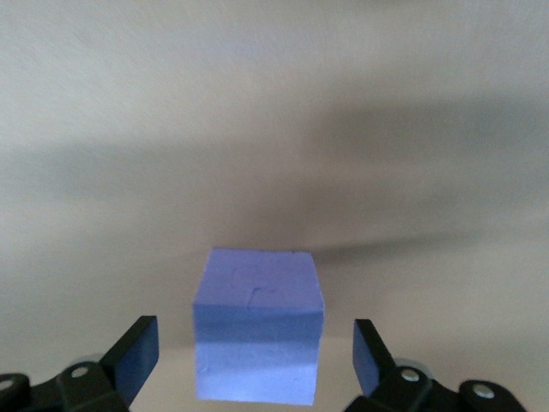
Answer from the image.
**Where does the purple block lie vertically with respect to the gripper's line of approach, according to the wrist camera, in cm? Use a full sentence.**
The up/down move of the end effector in its own frame that lines it up with the purple block is 2.2 cm up.

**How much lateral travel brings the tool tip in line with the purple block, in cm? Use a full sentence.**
The lateral move that lines the hand up with the purple block is 0.2 cm right.

